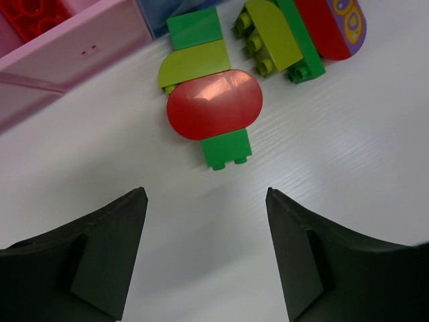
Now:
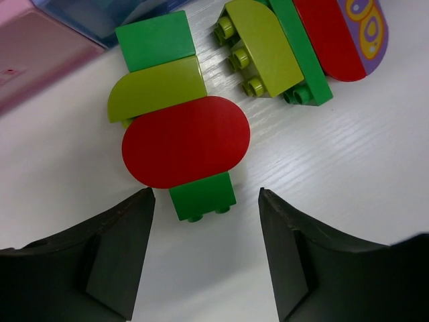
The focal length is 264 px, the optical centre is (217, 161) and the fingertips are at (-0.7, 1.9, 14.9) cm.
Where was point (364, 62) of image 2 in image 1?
[349, 46]
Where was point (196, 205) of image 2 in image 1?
[221, 155]
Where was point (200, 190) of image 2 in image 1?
[224, 142]
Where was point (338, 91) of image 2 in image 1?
[329, 69]
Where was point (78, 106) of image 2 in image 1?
[131, 82]
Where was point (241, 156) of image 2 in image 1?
[256, 116]
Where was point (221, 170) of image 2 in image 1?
[241, 126]
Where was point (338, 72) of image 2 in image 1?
[329, 53]
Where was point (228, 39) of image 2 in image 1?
[246, 29]
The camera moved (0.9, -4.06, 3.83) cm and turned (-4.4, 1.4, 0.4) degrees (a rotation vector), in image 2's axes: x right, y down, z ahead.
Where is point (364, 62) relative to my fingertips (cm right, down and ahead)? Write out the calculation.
In image 1: (349, 46)
Lens distortion: small
Corrected for the turn = (349, 46) rotated by (4.4, -1.4, -0.4) degrees = (345, 22)
Shift in y = 22 − 62 = -40 px
Pixels from centre = 22 − 161 = -139 px
Depth = (focal length × move down − pixels from centre × move ahead) / shift = (264 × (-4.06) − (-139) × 3.83) / (-40) = (-1071.84 − (-532.37)) / (-40) = -539.47 / (-40) = 13.5 cm
Right of the camera ≈ 7.7 cm
Down from the camera ≈ -5.1 cm
From the fingertips = (right, down, depth) − fingertips = (7.7, -5.1, 13.5) − (-0.7, 1.9, 14.9) = (8.4, -7.0, -1.4) cm
Between the fingers? no
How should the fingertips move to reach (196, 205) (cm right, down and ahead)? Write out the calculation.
In image 1: (221, 155)
Lens distortion: small
Corrected for the turn = (221, 155) rotated by (4.4, -1.4, -0.4) degrees = (214, 135)
Shift in y = 135 − 205 = -70 px
Pixels from centre = 135 − 161 = -26 px
Depth = (focal length × move down − pixels from centre × move ahead) / shift = (264 × (-4.06) − (-26) × 3.83) / (-70) = (-1071.84 − (-99.58)) / (-70) = -972.26 / (-70) = 13.9 cm
Right of the camera = (x − centre x) × depth / focal length = (196 − 217) × 13.9 / 264 = -1.1 cm
Down from the camera = (y − centre y) × depth / focal length = (205 − 161) × 13.9 / 264 = 2.3 cm
From the fingertips = (right, down, depth) − fingertips = (-1.1, 2.3, 13.9) − (-0.7, 1.9, 14.9) = (-0.4, 0.4, -1.0) cm
Between the fingers? yes
